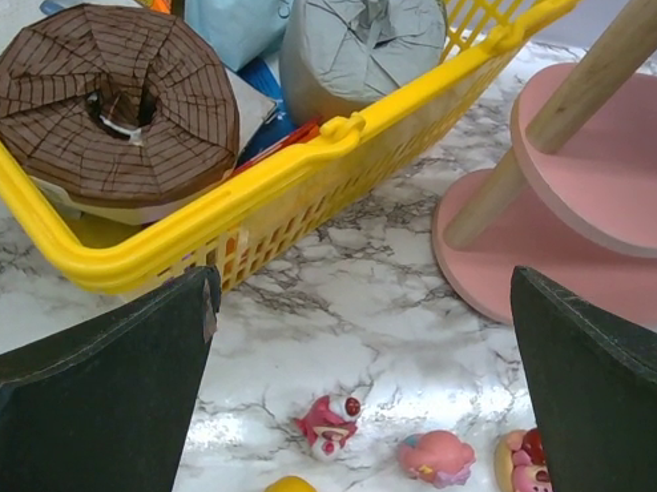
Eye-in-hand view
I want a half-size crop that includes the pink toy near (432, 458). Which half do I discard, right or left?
Left
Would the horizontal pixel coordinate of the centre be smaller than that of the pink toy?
Yes
